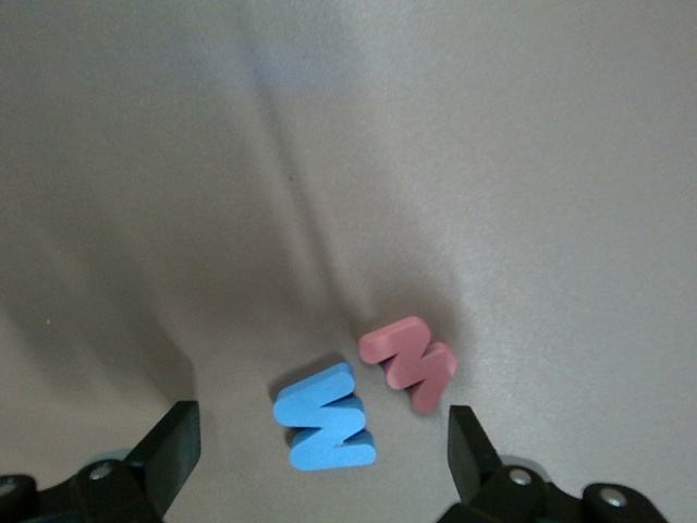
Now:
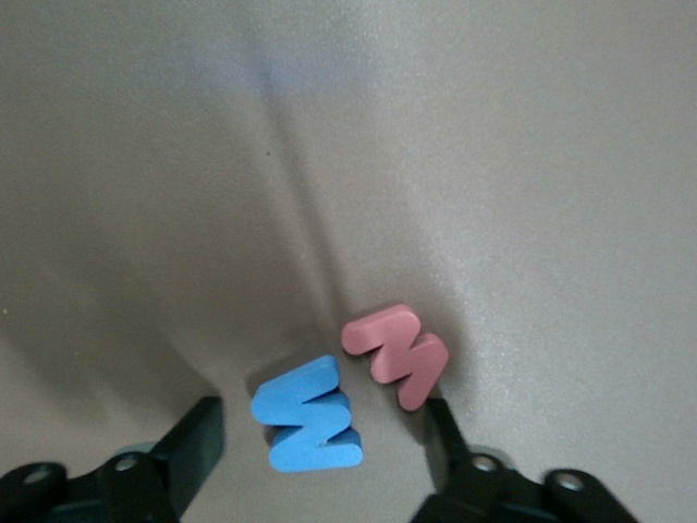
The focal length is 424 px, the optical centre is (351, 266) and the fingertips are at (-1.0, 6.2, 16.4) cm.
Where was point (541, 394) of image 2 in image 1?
[541, 399]
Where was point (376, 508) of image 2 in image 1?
[387, 504]
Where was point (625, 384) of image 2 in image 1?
[619, 389]
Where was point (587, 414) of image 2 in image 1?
[584, 417]
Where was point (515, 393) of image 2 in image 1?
[517, 398]
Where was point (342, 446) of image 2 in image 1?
[357, 447]
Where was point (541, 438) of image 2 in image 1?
[541, 439]
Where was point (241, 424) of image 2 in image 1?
[262, 425]
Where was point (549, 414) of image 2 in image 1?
[548, 417]
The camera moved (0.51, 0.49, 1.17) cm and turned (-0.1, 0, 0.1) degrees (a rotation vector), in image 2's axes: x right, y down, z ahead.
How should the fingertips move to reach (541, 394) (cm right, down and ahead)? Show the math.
In image 1: (541, 399)
Lens distortion: small
With the camera's turn undone = (541, 399) rotated by (0.1, 0, -0.1) degrees = (541, 398)
Parallax in y = 398 - 394 = 4 px, too small to triangulate
Estimated depth ~ 14.8 cm
Right of the camera = (x - centre x) * depth / focal length = (541 - 351) * 14.8 / 424 = 6.6 cm
Down from the camera = (y - centre y) * depth / focal length = (394 - 266) * 14.8 / 424 = 4.5 cm
Offset = (right, down, depth) - fingertips = (6.6, 4.5, 14.8) - (-1.0, 6.2, 16.4) = (7.6, -1.7, -1.6) cm
Is that point where the fingertips would close? no
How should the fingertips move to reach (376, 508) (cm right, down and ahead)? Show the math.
In image 1: (387, 504)
Lens distortion: small
With the camera's turn undone = (387, 504) rotated by (0.1, 0, -0.1) degrees = (387, 503)
Parallax in x = 387 - 376 = 11 px
Pixels from centre = 387 - 351 = 36 px
Depth = (focal length * move right - pixels from centre * move ahead) / parallax = (424 * 0.51 - 36 * 1.17) / 11 = (216.24 - 42.12) / 11 = 174.12 / 11 = 15.8 cm
Right of the camera = (x - centre x) * depth / focal length = (376 - 351) * 15.8 / 424 = 0.9 cm
Down from the camera = (y - centre y) * depth / focal length = (508 - 266) * 15.8 / 424 = 9.0 cm
Offset = (right, down, depth) - fingertips = (0.9, 9.0, 15.8) - (-1.0, 6.2, 16.4) = (1.9, 2.8, -0.6) cm
Is that point where the fingertips would close? no
